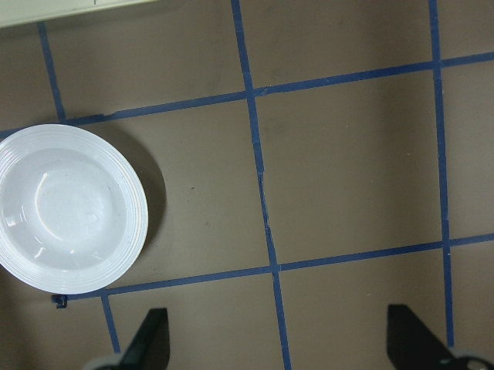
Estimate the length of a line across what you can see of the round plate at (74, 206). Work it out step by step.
Real size ≈ 21.9 cm
Edges: (74, 127), (74, 293)
Size in the image = 293 - 127 = 166 px
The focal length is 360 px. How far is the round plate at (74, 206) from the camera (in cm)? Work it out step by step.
Depth = focal length * real size / size in the image = 360 * 21.9 / 166 = 47.5 cm
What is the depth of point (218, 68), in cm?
45.2
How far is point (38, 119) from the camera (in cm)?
46.3
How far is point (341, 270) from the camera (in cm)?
50.2
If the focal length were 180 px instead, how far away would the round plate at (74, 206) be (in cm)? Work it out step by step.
Depth = focal length * real size / size in the image = 180 * 21.9 / 166 = 23.7 cm
